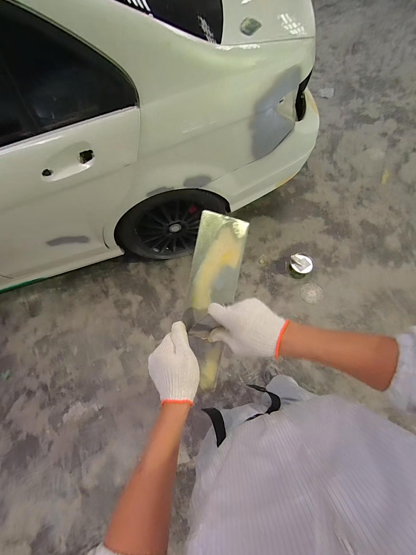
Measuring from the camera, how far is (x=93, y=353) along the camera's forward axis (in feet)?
4.811

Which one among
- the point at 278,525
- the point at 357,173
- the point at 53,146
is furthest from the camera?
the point at 357,173

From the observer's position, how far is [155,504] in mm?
304

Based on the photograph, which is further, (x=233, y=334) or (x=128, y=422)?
(x=128, y=422)

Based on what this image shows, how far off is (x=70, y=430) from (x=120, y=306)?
736 mm

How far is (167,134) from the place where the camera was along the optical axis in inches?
44.17

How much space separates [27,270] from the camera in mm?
1329

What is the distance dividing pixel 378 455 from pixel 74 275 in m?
1.842

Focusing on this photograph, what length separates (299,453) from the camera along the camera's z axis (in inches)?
12.43

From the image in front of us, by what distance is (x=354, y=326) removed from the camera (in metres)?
1.432

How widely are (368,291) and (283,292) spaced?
1.773 feet

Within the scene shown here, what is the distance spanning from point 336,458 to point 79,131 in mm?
1124

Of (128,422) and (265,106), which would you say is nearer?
(265,106)

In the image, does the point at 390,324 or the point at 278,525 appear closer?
the point at 278,525

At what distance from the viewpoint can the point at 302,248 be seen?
162.9cm

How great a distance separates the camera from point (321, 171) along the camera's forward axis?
187.3 cm

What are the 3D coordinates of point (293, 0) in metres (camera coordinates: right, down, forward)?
(0.357, -1.154, 0.968)

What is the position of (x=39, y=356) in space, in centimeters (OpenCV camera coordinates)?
(-106.6, 50.2, 147.2)

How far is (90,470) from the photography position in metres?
1.250

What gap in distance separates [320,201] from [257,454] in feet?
5.905

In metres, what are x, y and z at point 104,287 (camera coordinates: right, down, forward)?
(-0.726, 0.071, 1.631)

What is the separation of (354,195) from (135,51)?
167.4cm

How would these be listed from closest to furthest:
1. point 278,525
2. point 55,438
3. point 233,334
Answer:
1. point 278,525
2. point 233,334
3. point 55,438
